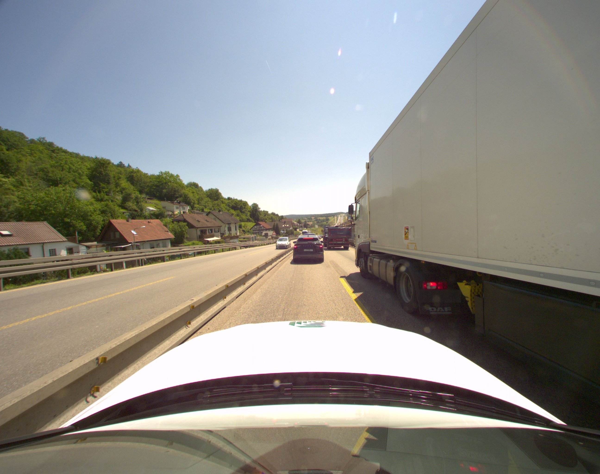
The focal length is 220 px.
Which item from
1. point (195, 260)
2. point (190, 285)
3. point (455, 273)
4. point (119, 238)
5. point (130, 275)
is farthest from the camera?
point (119, 238)

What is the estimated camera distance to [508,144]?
6.93 feet

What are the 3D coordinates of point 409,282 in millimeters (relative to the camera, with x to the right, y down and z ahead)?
(2087, 928, 4457)

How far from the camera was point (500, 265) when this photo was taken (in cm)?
225

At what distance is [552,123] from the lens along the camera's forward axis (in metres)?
1.75

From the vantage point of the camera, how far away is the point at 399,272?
4731mm

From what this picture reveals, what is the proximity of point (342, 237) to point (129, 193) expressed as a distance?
87417mm

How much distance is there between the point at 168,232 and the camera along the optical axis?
5252 centimetres

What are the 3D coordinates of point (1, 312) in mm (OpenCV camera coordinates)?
(-6420, 1615, 4760)

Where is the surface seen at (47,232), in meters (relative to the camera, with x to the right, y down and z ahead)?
(-38.16, -0.51, 33.33)

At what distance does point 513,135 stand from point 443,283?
7.25ft

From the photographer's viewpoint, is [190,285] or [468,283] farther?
[190,285]

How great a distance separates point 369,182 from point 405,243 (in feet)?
10.3

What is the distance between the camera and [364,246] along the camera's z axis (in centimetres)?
760

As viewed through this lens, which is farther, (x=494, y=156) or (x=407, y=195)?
(x=407, y=195)

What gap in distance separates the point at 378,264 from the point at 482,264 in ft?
12.5

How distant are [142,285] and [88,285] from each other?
6.12 feet

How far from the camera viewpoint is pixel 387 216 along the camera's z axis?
5251 millimetres

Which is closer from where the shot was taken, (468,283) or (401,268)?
(468,283)

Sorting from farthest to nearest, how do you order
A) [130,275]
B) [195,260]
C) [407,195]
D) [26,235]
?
[26,235] > [195,260] > [130,275] > [407,195]

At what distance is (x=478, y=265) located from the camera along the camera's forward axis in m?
2.51

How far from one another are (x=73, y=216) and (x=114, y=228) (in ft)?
22.0

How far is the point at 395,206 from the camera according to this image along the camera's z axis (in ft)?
15.6
